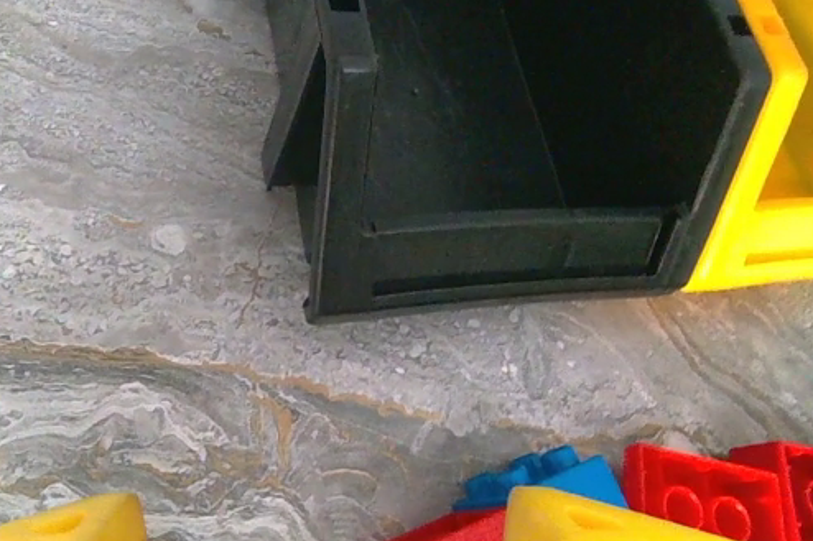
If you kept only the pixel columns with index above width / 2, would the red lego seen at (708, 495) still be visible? yes
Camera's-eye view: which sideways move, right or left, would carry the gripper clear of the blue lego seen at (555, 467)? left
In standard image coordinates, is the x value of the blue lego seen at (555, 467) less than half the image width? no
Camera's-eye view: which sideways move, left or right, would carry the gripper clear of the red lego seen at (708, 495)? left
